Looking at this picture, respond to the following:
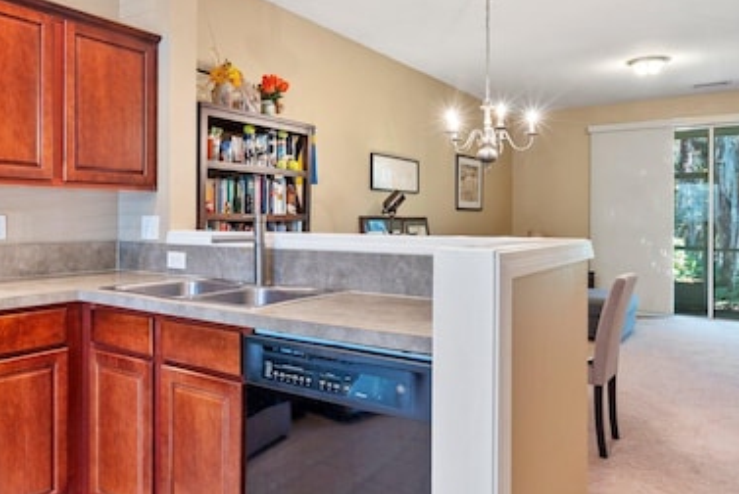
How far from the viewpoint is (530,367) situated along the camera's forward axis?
141 centimetres

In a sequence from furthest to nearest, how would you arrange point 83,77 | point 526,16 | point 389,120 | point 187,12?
1. point 389,120
2. point 526,16
3. point 187,12
4. point 83,77

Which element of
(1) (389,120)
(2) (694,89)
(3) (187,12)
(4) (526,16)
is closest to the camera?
(3) (187,12)

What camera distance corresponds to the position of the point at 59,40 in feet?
7.72

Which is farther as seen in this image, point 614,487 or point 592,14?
point 592,14

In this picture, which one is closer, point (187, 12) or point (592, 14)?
point (187, 12)

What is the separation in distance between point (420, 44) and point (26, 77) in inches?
139

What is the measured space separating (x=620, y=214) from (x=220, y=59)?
5721mm

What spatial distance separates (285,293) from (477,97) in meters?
5.60

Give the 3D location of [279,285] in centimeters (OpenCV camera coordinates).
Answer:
(-36, 15, 236)

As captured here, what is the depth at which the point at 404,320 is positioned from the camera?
5.23 ft

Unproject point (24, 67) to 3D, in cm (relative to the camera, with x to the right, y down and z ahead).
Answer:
(-137, -71, 224)

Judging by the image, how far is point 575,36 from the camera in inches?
197

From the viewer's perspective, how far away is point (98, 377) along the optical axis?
2.11 m

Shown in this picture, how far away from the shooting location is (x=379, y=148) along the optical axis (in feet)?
17.5

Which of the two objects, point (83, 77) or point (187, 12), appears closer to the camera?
point (83, 77)

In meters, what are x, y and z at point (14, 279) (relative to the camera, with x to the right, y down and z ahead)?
(-1.55, 0.14, 2.46)

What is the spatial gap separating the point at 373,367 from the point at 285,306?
452 mm

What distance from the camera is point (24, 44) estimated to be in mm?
2239

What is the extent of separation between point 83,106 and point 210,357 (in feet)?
4.50

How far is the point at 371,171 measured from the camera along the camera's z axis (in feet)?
17.1

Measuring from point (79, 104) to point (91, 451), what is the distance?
55.9 inches

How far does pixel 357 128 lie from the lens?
5.03 metres
